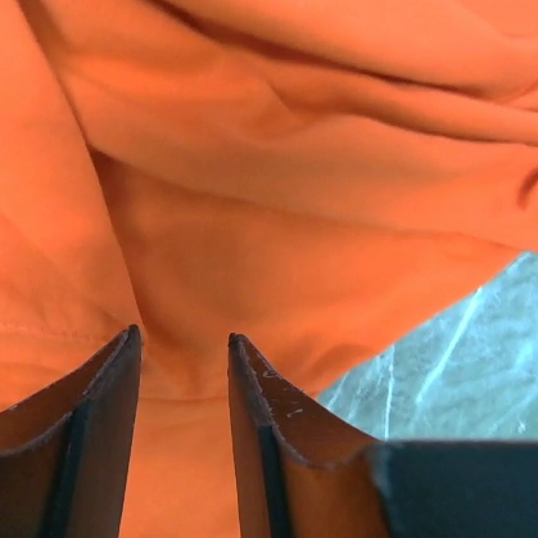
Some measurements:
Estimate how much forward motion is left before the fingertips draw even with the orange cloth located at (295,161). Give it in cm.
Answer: About 4.9 centimetres, forward only.
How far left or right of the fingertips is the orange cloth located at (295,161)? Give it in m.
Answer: Should be 0.034 metres to the right.
